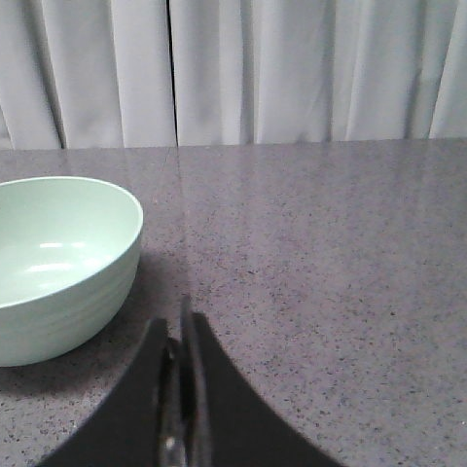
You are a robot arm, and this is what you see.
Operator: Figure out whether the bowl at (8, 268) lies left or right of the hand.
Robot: Left.
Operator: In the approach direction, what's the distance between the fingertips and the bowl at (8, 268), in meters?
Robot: 0.314 m.
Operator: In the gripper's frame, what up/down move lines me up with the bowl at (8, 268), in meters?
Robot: Down 0.131 m.
